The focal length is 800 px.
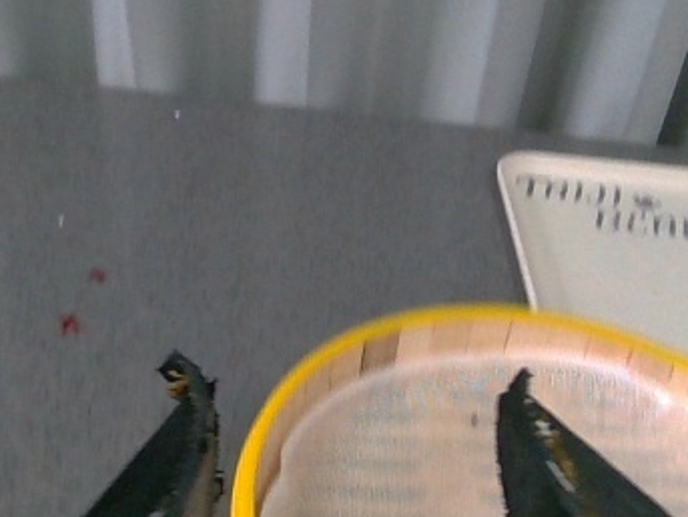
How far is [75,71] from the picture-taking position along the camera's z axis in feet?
2.277

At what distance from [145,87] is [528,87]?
1.104 feet

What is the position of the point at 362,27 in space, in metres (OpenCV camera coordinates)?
(0.014, -0.193, 0.667)

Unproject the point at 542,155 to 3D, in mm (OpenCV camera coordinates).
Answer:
(165, -87, 685)

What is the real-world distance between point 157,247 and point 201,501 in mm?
462

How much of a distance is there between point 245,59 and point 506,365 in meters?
0.421

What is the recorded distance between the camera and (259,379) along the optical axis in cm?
42.6

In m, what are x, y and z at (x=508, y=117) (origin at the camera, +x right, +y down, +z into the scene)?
(0.141, -0.123, 0.706)

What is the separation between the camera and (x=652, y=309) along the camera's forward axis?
513 millimetres

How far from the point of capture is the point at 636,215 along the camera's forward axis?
63.3cm

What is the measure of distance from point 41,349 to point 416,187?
327 mm

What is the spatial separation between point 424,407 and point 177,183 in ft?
1.096

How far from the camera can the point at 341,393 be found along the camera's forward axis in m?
0.343

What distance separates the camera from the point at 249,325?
46.4 centimetres

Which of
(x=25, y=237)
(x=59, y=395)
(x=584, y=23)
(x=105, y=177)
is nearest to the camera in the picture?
(x=59, y=395)

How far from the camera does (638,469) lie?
1.101 feet

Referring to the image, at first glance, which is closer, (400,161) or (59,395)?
(59,395)

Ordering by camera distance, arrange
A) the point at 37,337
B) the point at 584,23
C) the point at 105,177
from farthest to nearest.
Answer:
the point at 584,23, the point at 105,177, the point at 37,337

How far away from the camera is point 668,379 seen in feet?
1.129

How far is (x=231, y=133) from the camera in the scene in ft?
2.338

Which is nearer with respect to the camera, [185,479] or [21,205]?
[185,479]

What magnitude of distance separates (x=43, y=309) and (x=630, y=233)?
1.364ft

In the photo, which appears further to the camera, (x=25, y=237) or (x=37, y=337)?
(x=25, y=237)
